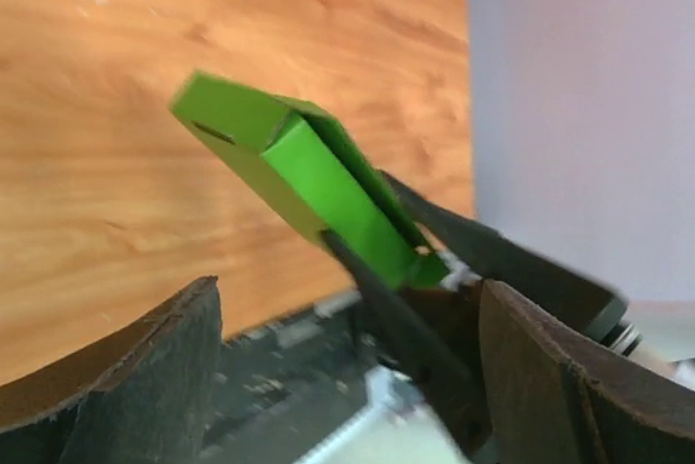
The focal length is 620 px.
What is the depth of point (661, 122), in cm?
76.8
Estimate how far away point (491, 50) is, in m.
0.86
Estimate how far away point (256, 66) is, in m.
0.44
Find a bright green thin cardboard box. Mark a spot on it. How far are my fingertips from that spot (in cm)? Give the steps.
Where the fingertips would meet: at (349, 289), depth ≈ 14.9 cm
Bright green thin cardboard box: at (283, 143), depth ≈ 24.6 cm
Ahead = object depth − fingertip depth = 24.6 − 14.9 = 9.7 cm
Right of the fingertips ≈ -2.7 cm
Down from the fingertips ≈ -4.7 cm
Straight-line distance = √(ahead² + right² + down²) = √(9.7² + (-2.7)² + (-4.7)²) = 11.1 cm
